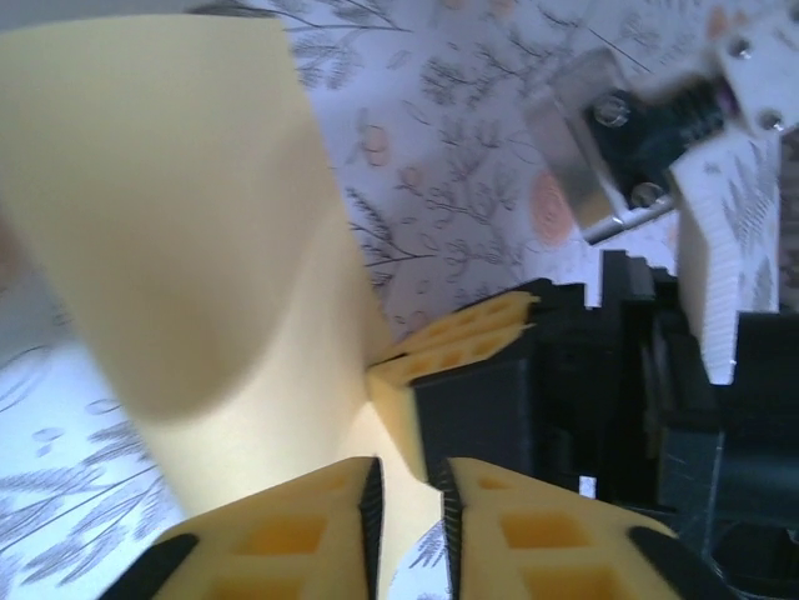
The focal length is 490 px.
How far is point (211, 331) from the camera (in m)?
0.140
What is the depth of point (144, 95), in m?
0.122
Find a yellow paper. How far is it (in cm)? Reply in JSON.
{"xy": [167, 186], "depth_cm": 12.8}
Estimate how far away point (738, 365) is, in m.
0.118
